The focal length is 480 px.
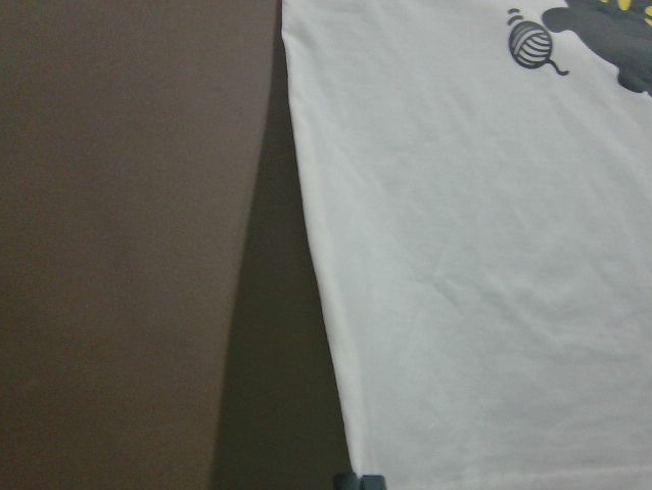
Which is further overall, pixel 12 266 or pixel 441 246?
pixel 441 246

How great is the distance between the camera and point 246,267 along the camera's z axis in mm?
236

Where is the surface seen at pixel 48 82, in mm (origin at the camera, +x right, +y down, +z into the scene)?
(-133, -78, 228)

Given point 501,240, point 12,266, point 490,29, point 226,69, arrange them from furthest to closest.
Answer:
point 490,29 > point 501,240 > point 226,69 > point 12,266

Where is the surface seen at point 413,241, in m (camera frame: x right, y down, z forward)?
(0.048, -0.002, 0.260)

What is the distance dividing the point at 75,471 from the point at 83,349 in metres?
0.051

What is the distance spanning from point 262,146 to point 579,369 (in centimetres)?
21.8

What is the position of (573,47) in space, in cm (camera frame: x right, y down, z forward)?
(16.2, -12.9, 31.0)

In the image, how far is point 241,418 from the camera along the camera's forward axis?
0.732 ft

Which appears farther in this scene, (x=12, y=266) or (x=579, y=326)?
(x=579, y=326)

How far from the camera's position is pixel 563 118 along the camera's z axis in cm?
29.8

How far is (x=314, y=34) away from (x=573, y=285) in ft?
0.685

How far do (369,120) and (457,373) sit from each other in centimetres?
14.6

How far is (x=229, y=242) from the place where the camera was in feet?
0.775

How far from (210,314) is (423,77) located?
0.181 meters

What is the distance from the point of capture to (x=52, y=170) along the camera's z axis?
22.2 cm

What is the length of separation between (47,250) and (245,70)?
0.133 meters

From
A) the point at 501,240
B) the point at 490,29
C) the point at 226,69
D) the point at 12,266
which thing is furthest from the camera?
the point at 490,29

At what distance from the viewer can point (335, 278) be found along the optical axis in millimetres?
236

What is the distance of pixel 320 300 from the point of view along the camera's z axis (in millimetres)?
242

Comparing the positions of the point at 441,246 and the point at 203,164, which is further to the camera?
the point at 441,246

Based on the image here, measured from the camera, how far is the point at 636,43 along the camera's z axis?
326mm

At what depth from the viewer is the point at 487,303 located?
0.868 ft
